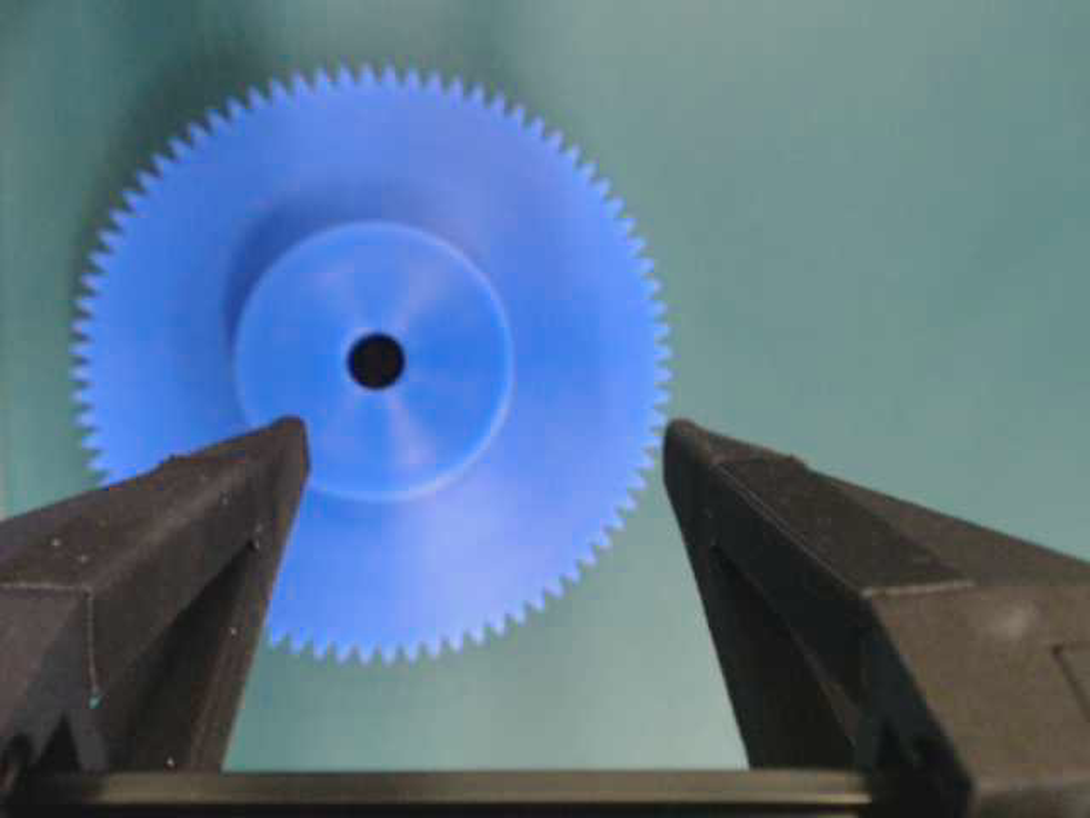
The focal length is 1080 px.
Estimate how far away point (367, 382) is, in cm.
22.3
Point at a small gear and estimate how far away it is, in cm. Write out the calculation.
Pixel: (367, 357)
Edges: (173, 154), (593, 557)
Apparent span = √((593 − 173)² + (557 − 154)²) = 582 px
Actual span ≈ 12.0 cm
Depth = focal length × actual span / apparent span = 1080 × 12.0 / 582 = 22.3 cm
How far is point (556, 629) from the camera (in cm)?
23.5
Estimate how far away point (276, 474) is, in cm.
14.8
